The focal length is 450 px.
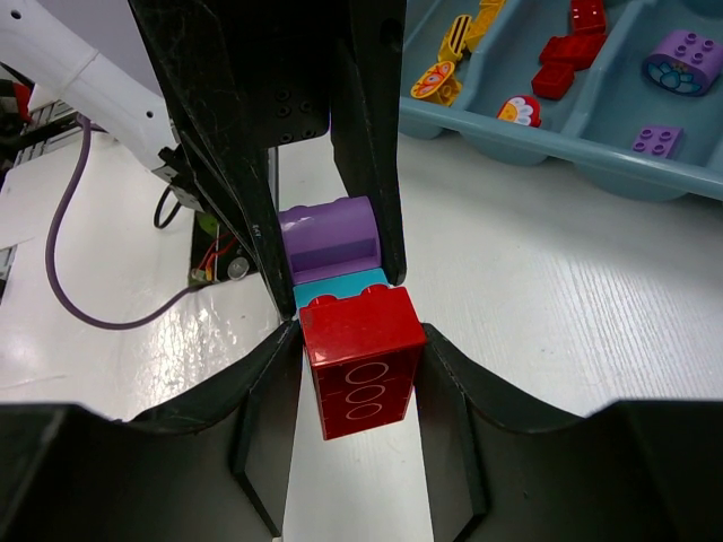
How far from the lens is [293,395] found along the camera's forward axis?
123mm

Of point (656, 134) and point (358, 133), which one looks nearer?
point (358, 133)

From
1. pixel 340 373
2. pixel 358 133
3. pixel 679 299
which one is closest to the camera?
pixel 340 373

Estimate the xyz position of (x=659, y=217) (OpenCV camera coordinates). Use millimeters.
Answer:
(277, -48, 405)

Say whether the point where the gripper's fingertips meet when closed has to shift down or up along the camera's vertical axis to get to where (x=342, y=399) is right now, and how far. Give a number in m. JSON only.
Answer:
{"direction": "down", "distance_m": 0.019}

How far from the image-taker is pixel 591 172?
1.330 feet

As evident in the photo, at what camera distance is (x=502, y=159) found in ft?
1.569

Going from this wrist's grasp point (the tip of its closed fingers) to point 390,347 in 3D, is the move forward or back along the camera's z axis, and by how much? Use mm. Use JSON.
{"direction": "back", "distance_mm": 31}

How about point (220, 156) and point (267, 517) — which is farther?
point (220, 156)

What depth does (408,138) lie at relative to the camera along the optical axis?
0.550 meters

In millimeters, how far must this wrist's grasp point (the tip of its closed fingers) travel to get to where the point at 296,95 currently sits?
92

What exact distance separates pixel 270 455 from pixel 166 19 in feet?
0.361

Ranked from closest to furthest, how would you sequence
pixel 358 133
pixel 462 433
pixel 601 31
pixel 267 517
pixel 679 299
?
pixel 462 433
pixel 267 517
pixel 358 133
pixel 679 299
pixel 601 31

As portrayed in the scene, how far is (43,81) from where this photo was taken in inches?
15.30

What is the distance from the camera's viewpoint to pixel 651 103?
1.458 feet

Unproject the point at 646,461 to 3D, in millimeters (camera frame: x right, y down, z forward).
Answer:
(20, 13, 31)

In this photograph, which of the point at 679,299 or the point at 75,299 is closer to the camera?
the point at 679,299

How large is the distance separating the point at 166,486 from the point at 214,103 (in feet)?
0.340

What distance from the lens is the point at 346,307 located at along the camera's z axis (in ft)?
0.414

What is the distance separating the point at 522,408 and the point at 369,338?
51mm

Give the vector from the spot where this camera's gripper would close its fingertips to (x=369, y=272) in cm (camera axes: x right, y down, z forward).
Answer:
(0.4, -2.0, 0.0)

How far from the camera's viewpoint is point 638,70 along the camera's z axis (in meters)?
0.446

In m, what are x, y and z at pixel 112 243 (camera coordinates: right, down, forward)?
(-0.368, -0.039, 0.663)

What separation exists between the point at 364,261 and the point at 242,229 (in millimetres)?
52

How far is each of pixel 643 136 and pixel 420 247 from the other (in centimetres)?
23.5

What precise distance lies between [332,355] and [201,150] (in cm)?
9.0

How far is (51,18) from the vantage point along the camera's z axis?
384mm
